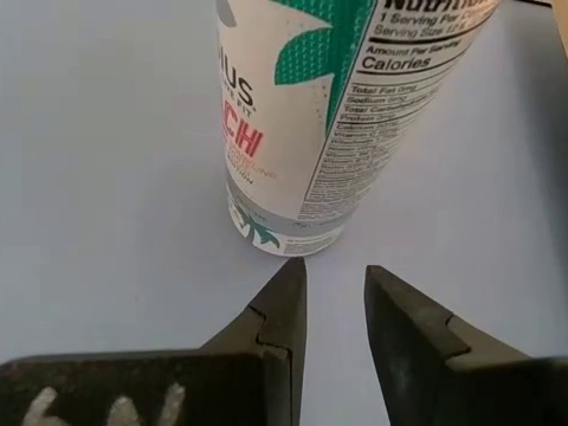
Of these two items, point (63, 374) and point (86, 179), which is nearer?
point (63, 374)

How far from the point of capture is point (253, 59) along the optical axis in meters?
0.079

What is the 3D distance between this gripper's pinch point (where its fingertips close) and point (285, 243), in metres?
0.050

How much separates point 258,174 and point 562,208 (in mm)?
194

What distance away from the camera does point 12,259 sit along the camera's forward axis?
0.544 ft

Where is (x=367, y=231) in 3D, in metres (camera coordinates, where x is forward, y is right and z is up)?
(0.190, 0.042, -0.009)

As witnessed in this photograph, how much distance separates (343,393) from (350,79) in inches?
5.21

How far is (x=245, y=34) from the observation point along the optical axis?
76 millimetres

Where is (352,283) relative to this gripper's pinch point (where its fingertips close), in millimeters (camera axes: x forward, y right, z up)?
(70, 14, -14)

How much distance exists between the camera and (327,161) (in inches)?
3.95

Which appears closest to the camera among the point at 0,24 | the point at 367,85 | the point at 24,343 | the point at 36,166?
the point at 367,85

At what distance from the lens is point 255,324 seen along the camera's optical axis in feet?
0.223

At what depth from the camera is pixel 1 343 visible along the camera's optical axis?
0.153 metres

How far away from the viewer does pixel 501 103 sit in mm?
237

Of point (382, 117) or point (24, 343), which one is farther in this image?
point (24, 343)

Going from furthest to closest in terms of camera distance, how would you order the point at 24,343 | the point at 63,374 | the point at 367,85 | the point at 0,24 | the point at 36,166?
the point at 0,24, the point at 36,166, the point at 24,343, the point at 367,85, the point at 63,374

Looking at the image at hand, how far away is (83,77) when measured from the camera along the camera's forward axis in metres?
0.206

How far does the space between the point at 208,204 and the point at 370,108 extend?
0.119 m

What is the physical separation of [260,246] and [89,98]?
0.396 ft

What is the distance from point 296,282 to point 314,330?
0.088m

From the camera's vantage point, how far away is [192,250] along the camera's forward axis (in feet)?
0.579

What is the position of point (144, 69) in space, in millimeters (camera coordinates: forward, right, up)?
(213, -75, 78)

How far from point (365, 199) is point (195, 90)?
0.108 meters

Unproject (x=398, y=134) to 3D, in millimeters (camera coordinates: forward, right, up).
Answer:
(95, 29, 20)

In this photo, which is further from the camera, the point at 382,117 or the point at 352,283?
the point at 352,283

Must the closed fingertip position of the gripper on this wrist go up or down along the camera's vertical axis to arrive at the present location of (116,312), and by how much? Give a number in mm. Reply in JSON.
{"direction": "down", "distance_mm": 22}

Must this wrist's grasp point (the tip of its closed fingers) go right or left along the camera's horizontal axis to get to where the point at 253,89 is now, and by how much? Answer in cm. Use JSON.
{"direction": "left", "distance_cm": 2.5}
